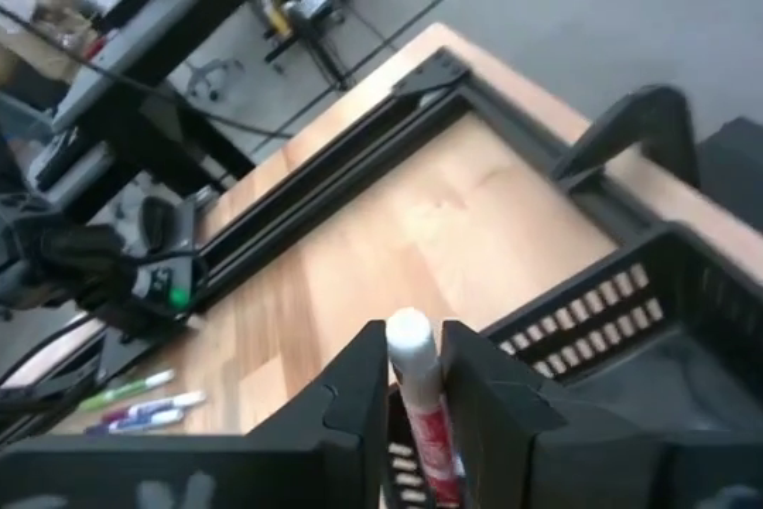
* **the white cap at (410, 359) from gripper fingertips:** 14 mm
